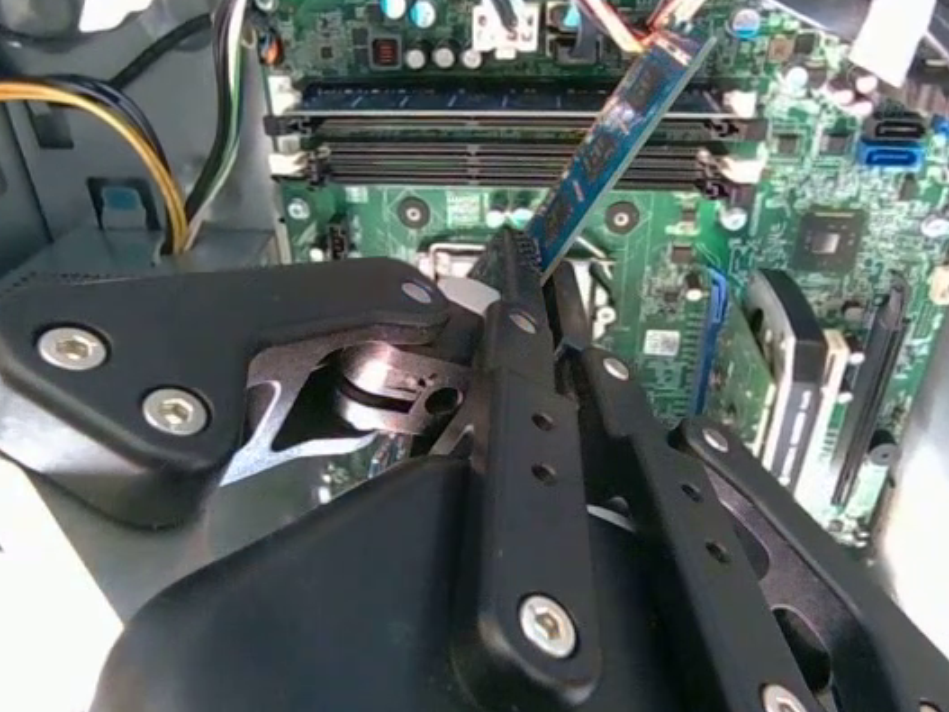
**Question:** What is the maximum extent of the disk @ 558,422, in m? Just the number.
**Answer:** Not found

